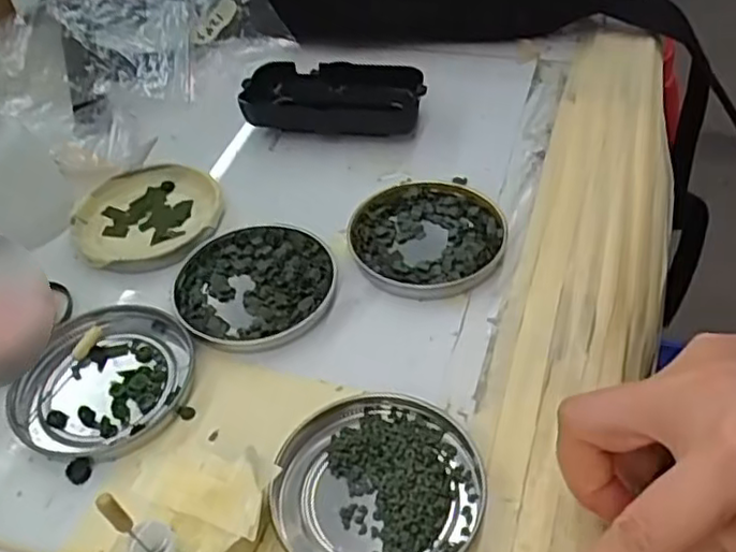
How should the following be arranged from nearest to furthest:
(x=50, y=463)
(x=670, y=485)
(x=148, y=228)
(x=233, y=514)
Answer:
(x=670, y=485)
(x=233, y=514)
(x=50, y=463)
(x=148, y=228)

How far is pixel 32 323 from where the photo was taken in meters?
0.34

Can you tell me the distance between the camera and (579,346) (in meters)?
0.32

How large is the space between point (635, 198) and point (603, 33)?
0.590ft

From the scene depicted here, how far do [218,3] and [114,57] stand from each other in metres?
0.09

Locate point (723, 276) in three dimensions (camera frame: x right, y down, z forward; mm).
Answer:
(718, 1, 1447)

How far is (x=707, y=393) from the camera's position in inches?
8.81

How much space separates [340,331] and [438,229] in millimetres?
82

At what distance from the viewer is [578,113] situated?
436 millimetres

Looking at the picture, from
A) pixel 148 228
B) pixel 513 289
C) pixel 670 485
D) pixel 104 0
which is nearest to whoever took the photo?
pixel 670 485

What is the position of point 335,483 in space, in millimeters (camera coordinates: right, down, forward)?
(-13, 81, 279)

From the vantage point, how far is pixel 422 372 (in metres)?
0.32

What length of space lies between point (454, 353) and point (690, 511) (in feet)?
0.43

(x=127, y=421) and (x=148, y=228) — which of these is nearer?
(x=127, y=421)

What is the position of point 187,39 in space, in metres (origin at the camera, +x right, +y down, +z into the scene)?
(-0.130, -0.170, 0.514)

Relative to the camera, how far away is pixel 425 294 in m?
0.34

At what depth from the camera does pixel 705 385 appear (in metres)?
0.23

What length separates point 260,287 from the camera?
355mm

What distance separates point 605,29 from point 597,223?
211 mm

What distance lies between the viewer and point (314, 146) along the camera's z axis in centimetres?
43.6

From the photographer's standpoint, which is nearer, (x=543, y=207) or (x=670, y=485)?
(x=670, y=485)

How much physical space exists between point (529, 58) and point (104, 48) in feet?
0.95

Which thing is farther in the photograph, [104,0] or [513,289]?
[104,0]
